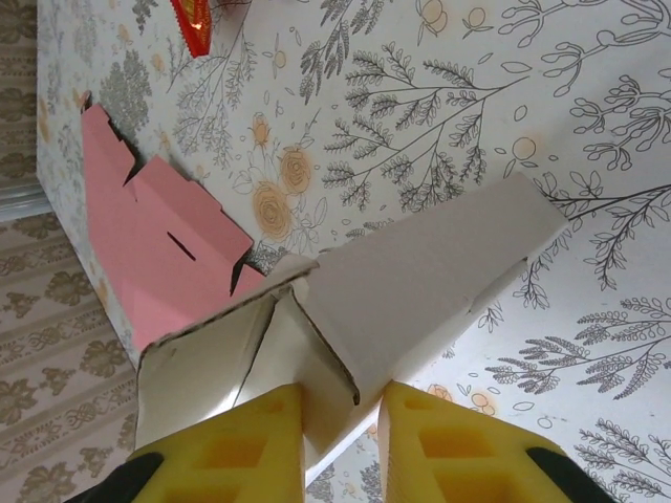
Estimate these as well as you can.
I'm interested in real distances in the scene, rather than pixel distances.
Query: How far from the point at column 290, row 73 is the point at column 560, row 352? A rough figure will do. Answer in a sentence.
Result: Measured point to point, the point at column 560, row 352 and the point at column 290, row 73 are 20 cm apart.
Query: What's the distance from my viewpoint to the point at column 525, row 24? A rough figure will do. Answer in a sentence.
Result: The depth of the point at column 525, row 24 is 15 cm.
Query: is the point at column 300, row 121 further away than 10 cm from cam
Result: Yes.
Query: Guess how far the point at column 107, row 149 is from the lens. A rough figure will do. Answer in a sentence.
Result: The distance from the camera to the point at column 107, row 149 is 41 cm.
Query: The point at column 560, row 352 is it farther from camera than the point at column 290, row 73?
Result: No.
Query: Is the point at column 524, row 320 less than 10 cm from the camera?
Result: No.
Query: For this image, is the point at column 63, row 328 less than 100 cm away from the camera?
Result: Yes.
Query: How far do you reckon the point at column 107, row 149 is from the point at column 63, row 328? A rough figure will do. Answer in a sentence.
Result: The point at column 63, row 328 lies at a distance from the point at column 107, row 149 of about 44 cm.
